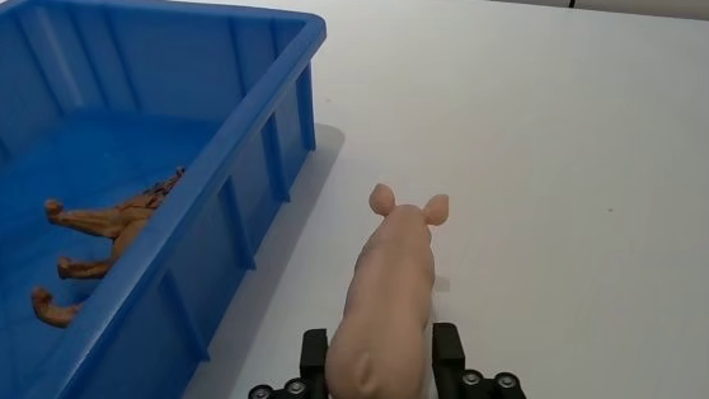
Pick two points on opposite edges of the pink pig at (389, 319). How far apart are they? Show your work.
Real span: about 2.7 cm
Edge pixels: (343, 312), (428, 326)
Apparent span = sqrt((428 - 343)^2 + (326 - 312)^2) = 86 px
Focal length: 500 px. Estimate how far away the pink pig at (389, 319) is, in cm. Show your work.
Depth = focal length * real span / apparent span = 500 * 2.7 / 86 = 15.7 cm
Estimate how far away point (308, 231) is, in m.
0.244
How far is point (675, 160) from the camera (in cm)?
29.1
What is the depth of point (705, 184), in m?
0.274
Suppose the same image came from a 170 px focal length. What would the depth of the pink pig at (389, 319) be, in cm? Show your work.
Depth = focal length * real span / apparent span = 170 * 2.7 / 86 = 5.3 cm
